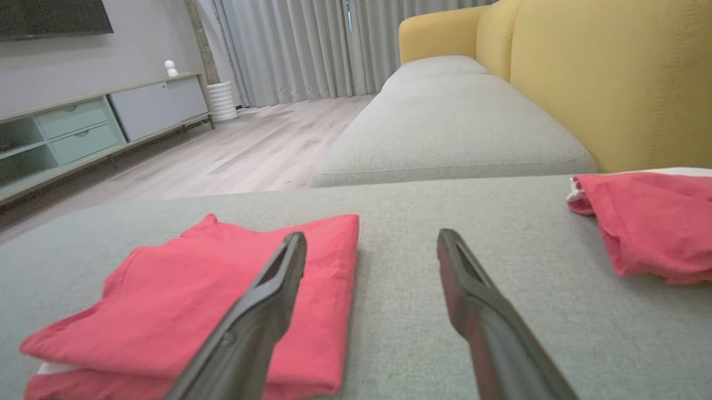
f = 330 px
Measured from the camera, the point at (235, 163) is 1975 mm away.
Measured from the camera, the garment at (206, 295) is 223 mm away.
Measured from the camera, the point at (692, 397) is 150 mm away.
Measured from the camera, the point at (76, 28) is 2153 mm away.
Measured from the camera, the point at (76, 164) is 1902 mm away.
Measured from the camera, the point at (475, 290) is 80 mm away.
